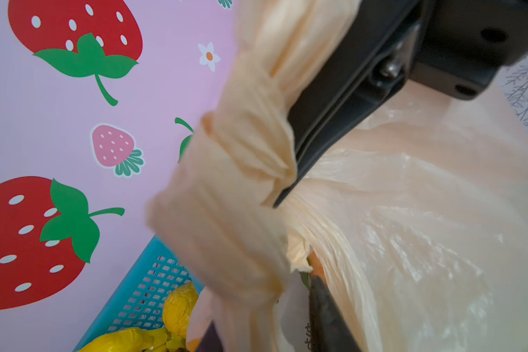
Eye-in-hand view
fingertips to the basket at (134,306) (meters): 0.32
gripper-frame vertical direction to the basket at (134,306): down
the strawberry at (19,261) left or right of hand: left
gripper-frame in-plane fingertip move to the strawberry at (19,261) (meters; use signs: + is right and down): [-0.36, 0.18]
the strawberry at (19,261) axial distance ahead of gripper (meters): 0.17
